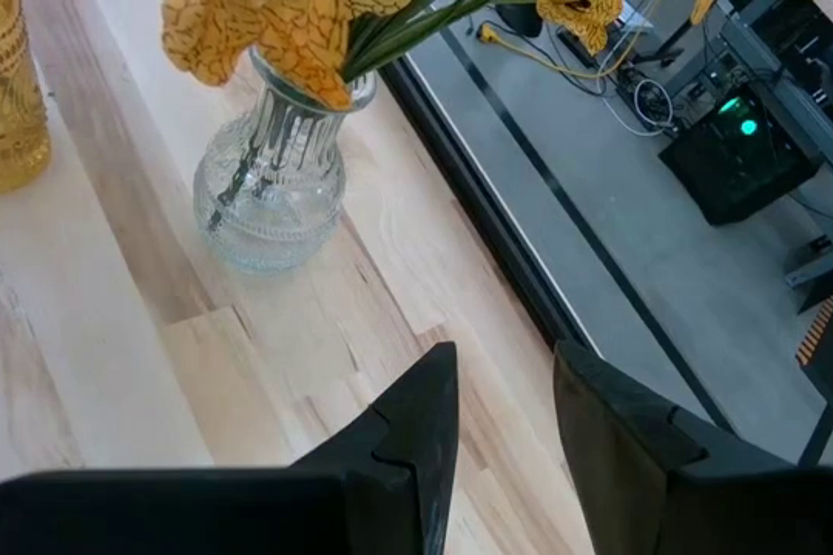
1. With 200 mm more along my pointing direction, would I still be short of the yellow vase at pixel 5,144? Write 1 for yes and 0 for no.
0
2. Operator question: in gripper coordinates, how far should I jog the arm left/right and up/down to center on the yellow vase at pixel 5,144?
left 20.4 cm, up 3.7 cm
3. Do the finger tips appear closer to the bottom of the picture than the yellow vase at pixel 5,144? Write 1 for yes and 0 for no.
1
